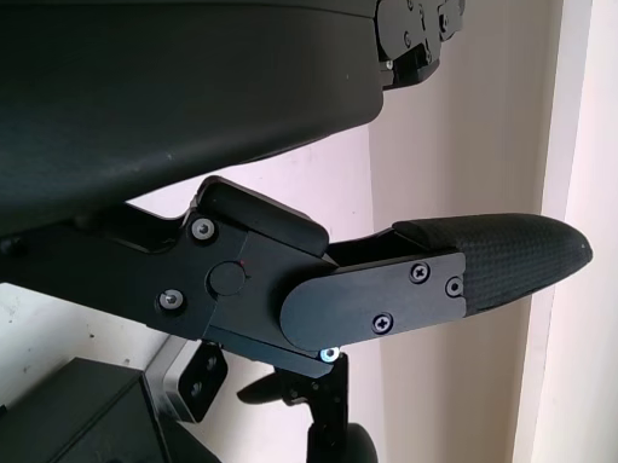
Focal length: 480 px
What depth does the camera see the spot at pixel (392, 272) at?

It's roughly 8.5cm from the lens.

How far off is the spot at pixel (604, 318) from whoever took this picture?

I'd estimate 50.0cm.

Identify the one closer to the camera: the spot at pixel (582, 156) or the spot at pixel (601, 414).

The spot at pixel (582, 156) is closer to the camera.

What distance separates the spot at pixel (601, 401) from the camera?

55.0cm.

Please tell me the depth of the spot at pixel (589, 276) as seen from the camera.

48.2cm from the camera.

